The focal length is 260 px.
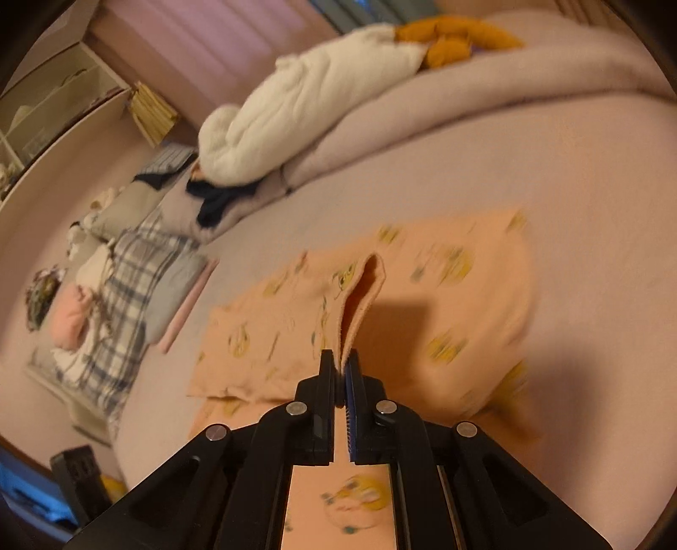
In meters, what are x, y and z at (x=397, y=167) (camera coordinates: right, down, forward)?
(0.076, -0.153, 0.294)

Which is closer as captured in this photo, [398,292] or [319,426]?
[319,426]

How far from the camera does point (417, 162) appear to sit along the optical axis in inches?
10.78

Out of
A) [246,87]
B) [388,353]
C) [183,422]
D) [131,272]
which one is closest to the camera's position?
[388,353]

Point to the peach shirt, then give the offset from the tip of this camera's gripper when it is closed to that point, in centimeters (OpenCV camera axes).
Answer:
(444, 296), offset (6.7, -3.3, 2.7)

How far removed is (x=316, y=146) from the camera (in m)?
0.379

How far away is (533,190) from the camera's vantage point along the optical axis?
0.154 m

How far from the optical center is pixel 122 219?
743mm

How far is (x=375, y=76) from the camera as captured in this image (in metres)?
0.303

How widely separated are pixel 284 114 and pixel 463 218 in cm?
30.5

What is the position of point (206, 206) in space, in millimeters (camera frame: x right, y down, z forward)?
(-314, -202, 546)

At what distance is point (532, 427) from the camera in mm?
85

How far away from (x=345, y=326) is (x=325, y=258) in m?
0.152

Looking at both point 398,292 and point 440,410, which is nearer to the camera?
point 440,410

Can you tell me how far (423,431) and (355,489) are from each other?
0.292 ft

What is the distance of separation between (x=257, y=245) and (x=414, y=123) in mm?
311

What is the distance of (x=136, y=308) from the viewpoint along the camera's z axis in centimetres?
54.9

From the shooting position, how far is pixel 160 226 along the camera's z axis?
713 mm
